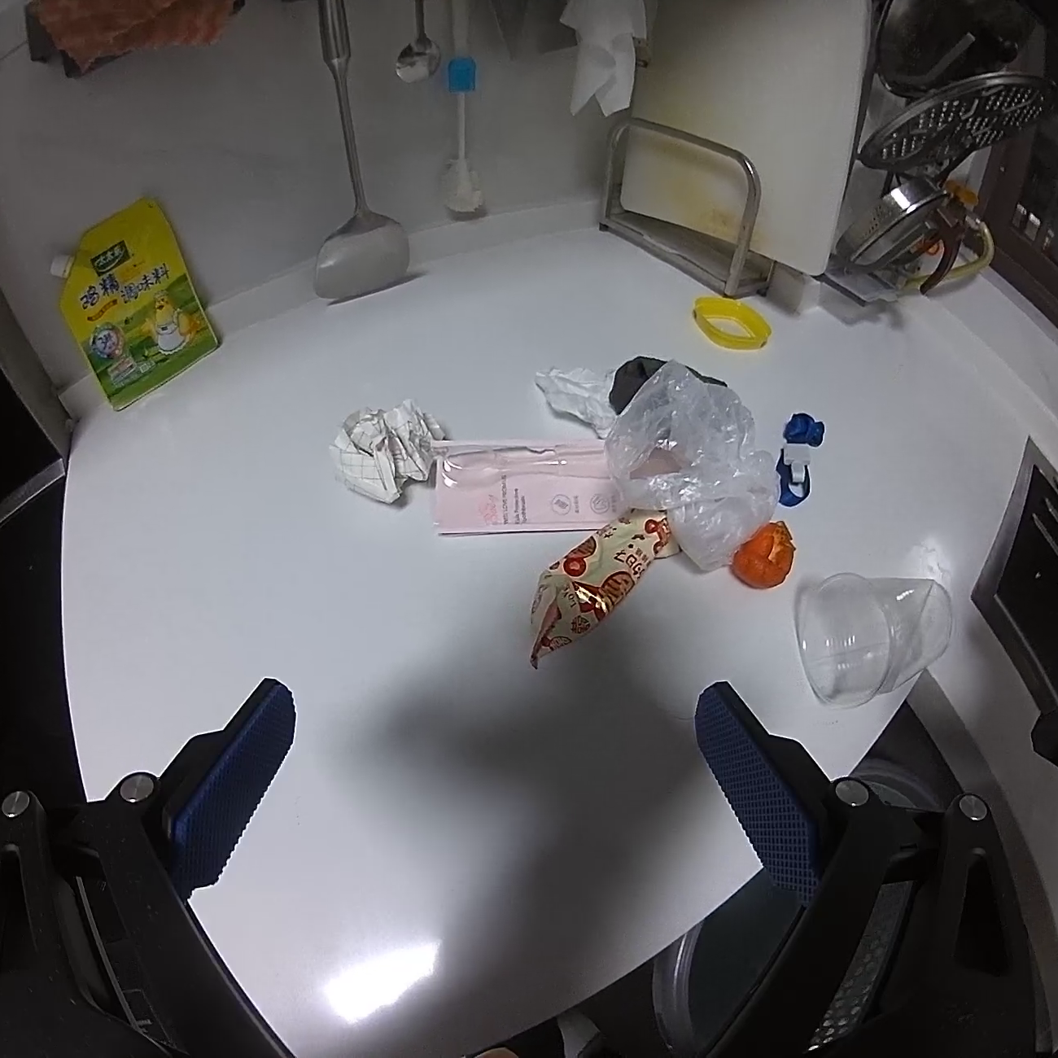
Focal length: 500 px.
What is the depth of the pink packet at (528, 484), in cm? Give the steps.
True span ~ 5.4 cm
Edges: (528, 443), (530, 532)
Span in the image = sqrt((530 - 528)**2 + (532 - 443)**2) = 89 px
Distance from the camera = focal length * true span / span in the image = 500 * 5.4 / 89 = 30.3 cm
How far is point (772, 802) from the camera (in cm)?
7.1
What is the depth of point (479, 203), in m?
0.452
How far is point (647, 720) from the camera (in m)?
0.227
